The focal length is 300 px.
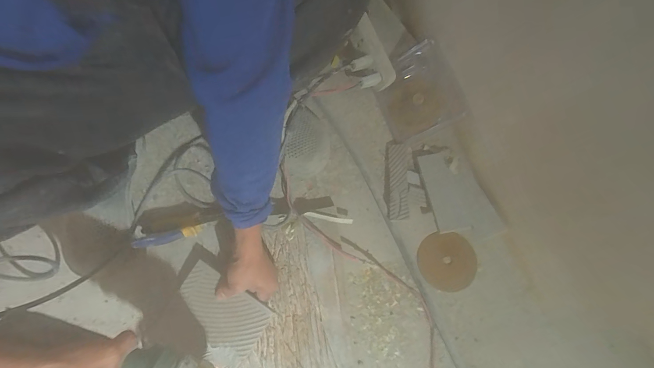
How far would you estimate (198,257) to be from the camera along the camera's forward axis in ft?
1.699

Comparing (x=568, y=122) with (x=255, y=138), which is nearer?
(x=568, y=122)

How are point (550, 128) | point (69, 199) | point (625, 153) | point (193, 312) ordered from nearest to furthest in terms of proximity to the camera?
1. point (625, 153)
2. point (550, 128)
3. point (69, 199)
4. point (193, 312)

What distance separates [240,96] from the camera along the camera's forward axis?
31.2 cm

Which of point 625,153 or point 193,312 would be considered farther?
point 193,312

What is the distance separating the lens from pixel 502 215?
0.503 m

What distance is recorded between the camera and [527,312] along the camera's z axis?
0.510 metres

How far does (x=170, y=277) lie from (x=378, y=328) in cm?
36.1

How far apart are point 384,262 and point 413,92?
32.4 cm

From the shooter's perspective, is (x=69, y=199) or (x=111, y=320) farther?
(x=111, y=320)

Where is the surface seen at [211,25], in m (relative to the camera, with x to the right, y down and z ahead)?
(-0.100, -0.137, 0.261)

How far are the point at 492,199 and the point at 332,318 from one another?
0.338 meters

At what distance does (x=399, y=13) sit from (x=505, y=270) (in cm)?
53.1

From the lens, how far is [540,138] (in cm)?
30.2

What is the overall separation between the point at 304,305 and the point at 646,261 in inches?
16.29

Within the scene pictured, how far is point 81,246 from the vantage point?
1.629 ft

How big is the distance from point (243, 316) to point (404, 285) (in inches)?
10.69

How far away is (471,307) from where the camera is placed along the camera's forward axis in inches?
20.35

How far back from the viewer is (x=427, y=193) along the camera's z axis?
0.544 m

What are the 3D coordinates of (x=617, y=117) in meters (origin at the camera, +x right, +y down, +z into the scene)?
(0.156, -0.036, 0.162)

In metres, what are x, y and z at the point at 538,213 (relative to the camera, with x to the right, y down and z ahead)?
(0.283, 0.040, 0.405)

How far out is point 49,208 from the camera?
0.980 ft

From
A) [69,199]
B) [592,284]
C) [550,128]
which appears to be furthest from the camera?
[592,284]
